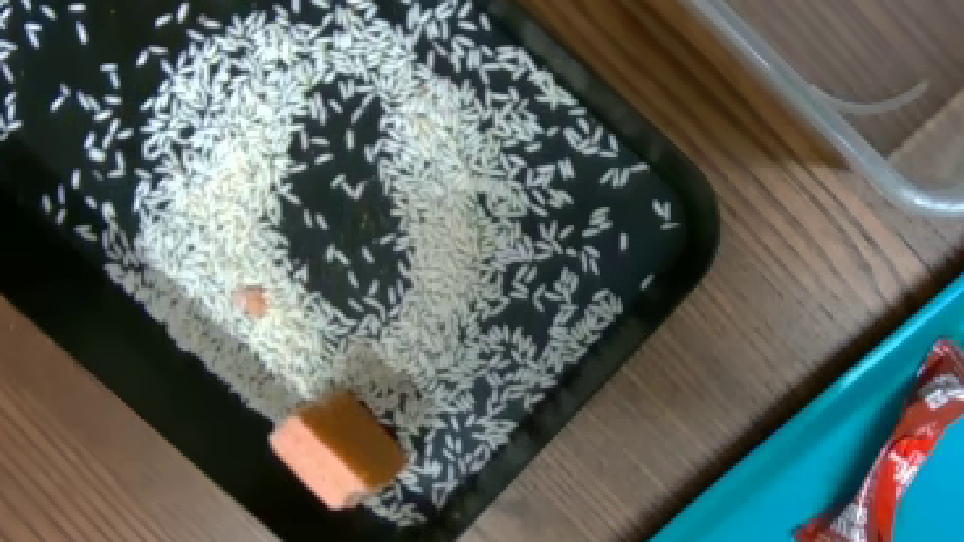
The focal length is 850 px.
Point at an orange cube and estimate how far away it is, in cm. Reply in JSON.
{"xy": [333, 443], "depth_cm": 28.9}
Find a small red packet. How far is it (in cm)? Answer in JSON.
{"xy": [847, 540], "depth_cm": 29.1}
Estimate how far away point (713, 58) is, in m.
0.282
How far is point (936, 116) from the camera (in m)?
0.278
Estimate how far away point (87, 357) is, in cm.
29.8
